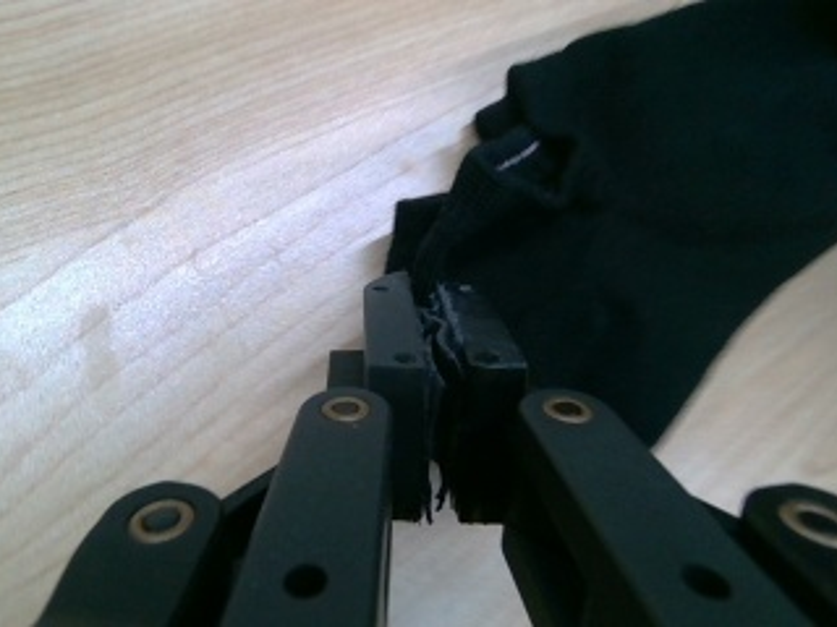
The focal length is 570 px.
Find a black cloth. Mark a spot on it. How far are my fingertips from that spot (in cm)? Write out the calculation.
Where the fingertips would meet: at (414, 323), depth ≈ 11.2 cm
Black cloth: at (699, 142), depth ≈ 13.9 cm
Ahead = object depth − fingertip depth = 13.9 − 11.2 = 2.7 cm
Right of the fingertips ≈ 7.3 cm
Down from the fingertips ≈ -4.4 cm
Total distance = √(ahead² + right² + down²) = √(2.7² + 7.3² + (-4.4)²) = 8.9 cm
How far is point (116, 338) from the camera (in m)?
0.113
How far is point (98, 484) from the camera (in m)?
0.107
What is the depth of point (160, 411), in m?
0.112
